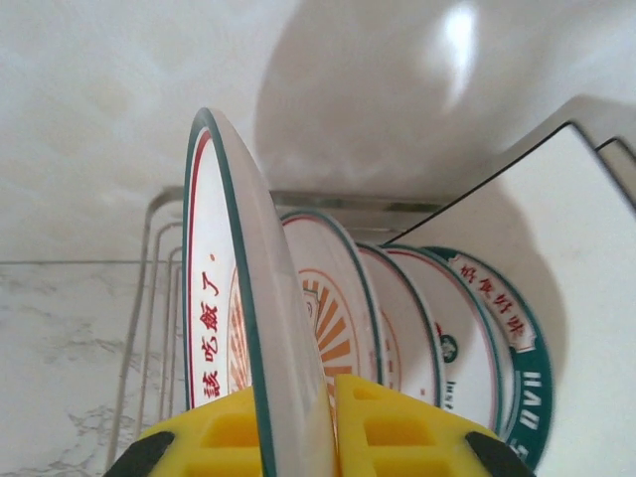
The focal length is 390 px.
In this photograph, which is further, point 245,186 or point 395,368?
point 395,368

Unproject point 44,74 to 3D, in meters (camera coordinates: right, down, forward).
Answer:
(-0.135, -0.083, 0.191)

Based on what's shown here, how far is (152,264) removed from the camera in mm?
340

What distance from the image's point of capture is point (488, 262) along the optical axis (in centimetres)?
27.3

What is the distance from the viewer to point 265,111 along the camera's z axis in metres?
0.230

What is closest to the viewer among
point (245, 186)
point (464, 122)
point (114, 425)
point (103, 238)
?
point (245, 186)

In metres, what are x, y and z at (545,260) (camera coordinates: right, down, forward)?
(0.143, 0.012, 0.244)

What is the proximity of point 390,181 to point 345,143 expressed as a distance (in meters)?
0.062

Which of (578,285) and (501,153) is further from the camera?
(501,153)

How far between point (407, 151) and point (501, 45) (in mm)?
89

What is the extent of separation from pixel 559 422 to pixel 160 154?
11.33 inches

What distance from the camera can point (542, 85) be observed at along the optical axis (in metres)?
0.241

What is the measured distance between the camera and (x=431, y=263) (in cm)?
24.8

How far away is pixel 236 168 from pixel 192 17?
13.9 cm

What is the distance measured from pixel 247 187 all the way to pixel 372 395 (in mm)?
47

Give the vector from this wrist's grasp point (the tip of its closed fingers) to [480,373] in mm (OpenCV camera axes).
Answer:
(88, 36, 119)

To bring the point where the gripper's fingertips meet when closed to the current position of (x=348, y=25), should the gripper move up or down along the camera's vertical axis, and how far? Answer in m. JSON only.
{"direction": "up", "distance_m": 0.141}

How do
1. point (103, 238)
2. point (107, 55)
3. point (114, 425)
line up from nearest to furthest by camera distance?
point (107, 55) → point (114, 425) → point (103, 238)

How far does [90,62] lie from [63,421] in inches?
9.96

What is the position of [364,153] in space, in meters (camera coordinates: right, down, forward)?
(0.033, -0.062, 0.276)

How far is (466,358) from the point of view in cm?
22.3

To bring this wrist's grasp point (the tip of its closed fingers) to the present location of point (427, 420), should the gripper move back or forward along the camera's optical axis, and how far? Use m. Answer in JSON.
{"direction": "back", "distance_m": 0.026}

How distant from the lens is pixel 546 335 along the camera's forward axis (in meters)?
0.235

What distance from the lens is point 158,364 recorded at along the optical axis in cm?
32.2

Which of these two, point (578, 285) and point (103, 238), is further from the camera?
point (103, 238)

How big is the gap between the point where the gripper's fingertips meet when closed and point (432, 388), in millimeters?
117

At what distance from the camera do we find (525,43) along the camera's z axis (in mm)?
211
